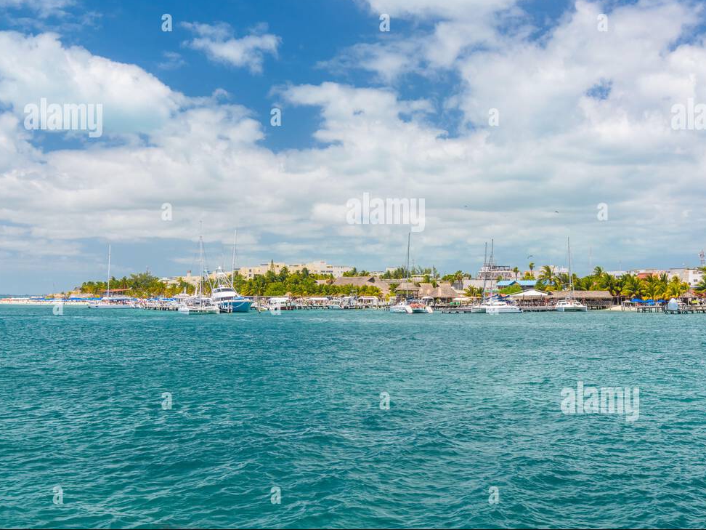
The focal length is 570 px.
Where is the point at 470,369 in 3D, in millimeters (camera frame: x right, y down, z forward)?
(9880, 8787, 47347)

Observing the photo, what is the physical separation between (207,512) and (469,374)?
3045cm

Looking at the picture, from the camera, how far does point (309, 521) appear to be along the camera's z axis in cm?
1657

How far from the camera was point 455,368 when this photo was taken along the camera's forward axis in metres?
48.0

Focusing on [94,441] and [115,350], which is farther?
[115,350]

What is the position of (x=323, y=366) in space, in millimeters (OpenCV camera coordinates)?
(-2576, 9117, 51724)

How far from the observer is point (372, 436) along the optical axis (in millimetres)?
25680

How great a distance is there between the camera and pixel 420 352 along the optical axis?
62079 millimetres

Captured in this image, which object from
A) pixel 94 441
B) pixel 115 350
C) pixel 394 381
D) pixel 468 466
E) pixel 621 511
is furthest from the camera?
pixel 115 350

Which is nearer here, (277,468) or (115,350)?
(277,468)

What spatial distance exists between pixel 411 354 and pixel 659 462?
40068 mm

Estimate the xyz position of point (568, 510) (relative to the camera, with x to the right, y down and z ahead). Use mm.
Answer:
(6400, 7264, 16713)

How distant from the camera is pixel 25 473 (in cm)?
2162

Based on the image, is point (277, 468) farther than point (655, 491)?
Yes

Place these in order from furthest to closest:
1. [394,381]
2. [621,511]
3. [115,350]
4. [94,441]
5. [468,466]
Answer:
[115,350] > [394,381] > [94,441] > [468,466] > [621,511]

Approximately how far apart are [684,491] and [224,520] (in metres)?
14.3

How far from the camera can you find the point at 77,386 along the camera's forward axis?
41.1 m

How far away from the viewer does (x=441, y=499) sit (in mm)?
17710

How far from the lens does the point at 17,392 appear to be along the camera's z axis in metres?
38.6

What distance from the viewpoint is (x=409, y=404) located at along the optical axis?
32.6 meters

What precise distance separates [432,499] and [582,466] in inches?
262

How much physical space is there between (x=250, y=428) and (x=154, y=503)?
9839 millimetres

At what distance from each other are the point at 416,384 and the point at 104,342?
5379cm
